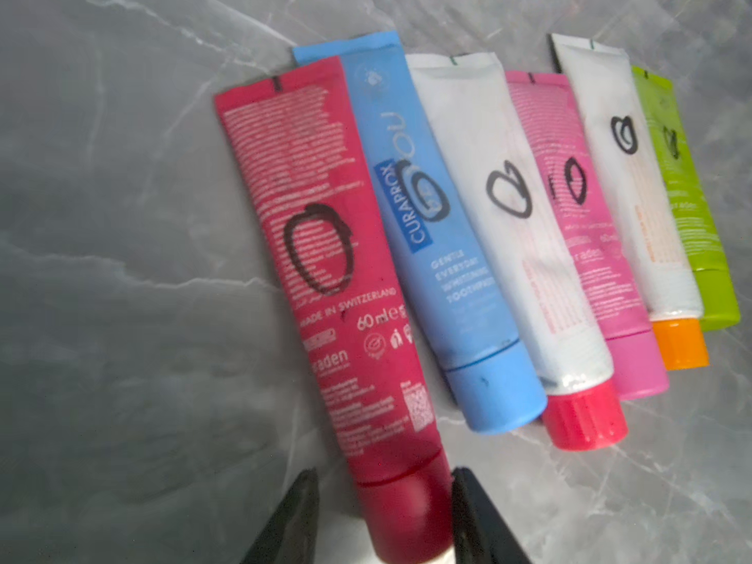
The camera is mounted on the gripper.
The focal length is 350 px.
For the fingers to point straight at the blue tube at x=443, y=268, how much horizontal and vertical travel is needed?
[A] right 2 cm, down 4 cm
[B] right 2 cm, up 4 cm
[B]
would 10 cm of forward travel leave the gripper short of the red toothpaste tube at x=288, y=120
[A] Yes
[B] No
[B]
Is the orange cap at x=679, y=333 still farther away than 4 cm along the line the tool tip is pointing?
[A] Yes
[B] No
[A]
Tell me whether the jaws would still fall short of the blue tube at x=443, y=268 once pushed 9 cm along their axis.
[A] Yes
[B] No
[B]
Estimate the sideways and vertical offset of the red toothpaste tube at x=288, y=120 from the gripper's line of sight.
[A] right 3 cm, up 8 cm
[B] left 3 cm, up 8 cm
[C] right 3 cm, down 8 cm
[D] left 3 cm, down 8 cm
[B]
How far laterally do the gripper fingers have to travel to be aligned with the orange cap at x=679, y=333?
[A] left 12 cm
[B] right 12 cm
[B]
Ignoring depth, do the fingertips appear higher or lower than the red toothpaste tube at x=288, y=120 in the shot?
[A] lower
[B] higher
[A]
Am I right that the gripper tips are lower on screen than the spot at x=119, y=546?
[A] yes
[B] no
[B]
